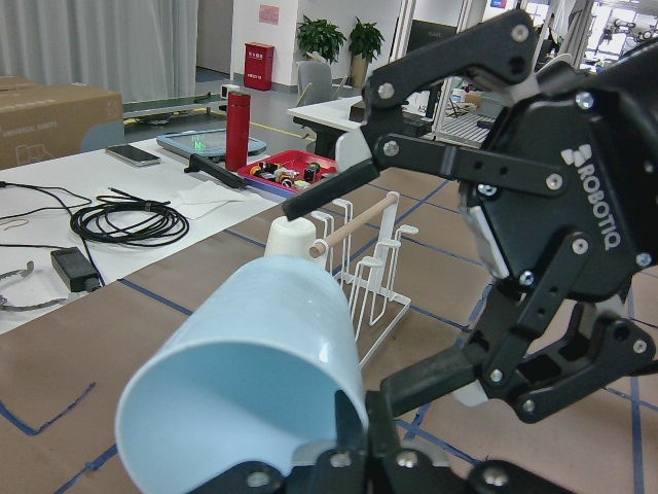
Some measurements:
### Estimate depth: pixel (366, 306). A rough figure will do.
The camera is 75 cm from pixel (366, 306).

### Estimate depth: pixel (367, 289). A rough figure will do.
The camera is 74 cm from pixel (367, 289).

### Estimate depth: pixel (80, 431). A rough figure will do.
The camera is 48 cm from pixel (80, 431).

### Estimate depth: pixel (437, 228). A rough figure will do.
The camera is 107 cm from pixel (437, 228).

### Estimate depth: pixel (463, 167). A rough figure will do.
The camera is 17 cm from pixel (463, 167).

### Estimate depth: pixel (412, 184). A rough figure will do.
The camera is 131 cm from pixel (412, 184).

